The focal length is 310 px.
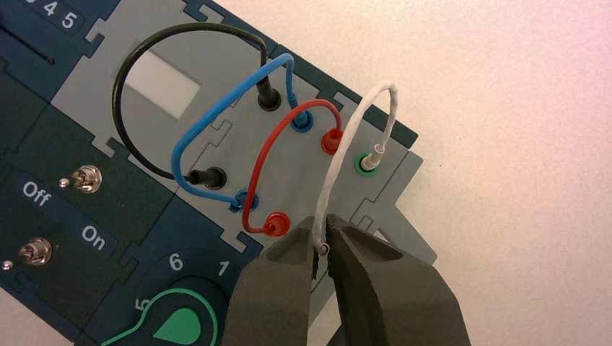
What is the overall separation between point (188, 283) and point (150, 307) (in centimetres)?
2.1

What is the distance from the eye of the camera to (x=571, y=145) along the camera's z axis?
0.836ft

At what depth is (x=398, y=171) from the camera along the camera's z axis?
0.581ft

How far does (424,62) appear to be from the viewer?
0.868ft

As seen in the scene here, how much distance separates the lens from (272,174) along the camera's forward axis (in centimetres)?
18.0

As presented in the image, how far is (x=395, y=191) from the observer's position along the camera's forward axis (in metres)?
0.18

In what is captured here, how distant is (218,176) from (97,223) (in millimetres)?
81

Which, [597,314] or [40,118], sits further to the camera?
[597,314]

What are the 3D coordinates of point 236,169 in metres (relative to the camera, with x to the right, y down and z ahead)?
(-0.038, -0.003, 0.182)

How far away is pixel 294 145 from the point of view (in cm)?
18.1

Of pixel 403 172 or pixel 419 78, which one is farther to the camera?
pixel 419 78

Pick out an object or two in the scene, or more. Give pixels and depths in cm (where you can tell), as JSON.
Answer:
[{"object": "red wire", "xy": [265, 152]}, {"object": "white wire", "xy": [345, 147]}, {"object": "green-ringed socket", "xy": [366, 163], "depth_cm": 16.9}]

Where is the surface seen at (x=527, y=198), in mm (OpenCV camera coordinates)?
(190, 20, 255)

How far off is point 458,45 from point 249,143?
0.682ft

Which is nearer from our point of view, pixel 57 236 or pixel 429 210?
pixel 57 236

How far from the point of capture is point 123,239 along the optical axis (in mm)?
183

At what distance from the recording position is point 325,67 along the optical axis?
0.27 m

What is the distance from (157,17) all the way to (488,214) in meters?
0.29
